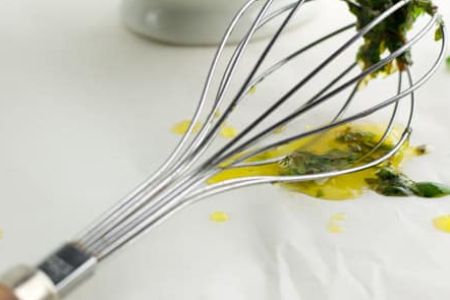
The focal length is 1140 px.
i need the depth for the metal ferrule at (33, 293)
Answer in mm. Reply in plain English.
Answer: Judging by eye, the metal ferrule at (33, 293) is 285mm from the camera.
What would the yellow oil drip at (322, 146) measure tip to tip (mm)? Reply in plain English.
Answer: Lengthwise, the yellow oil drip at (322, 146) comes in at around 66mm.
If you measured straight from the metal ferrule at (33, 293) to the cilantro leaf on paper at (405, 185) with a ruler, what would you get (mm)? Reply in plain English.
Answer: The straight-line distance between the metal ferrule at (33, 293) and the cilantro leaf on paper at (405, 185) is 135mm.
How far off is the yellow oil drip at (322, 146) from whoever took this picture (mm)? Reply in plain English.
Answer: Judging by eye, the yellow oil drip at (322, 146) is 382mm from the camera.
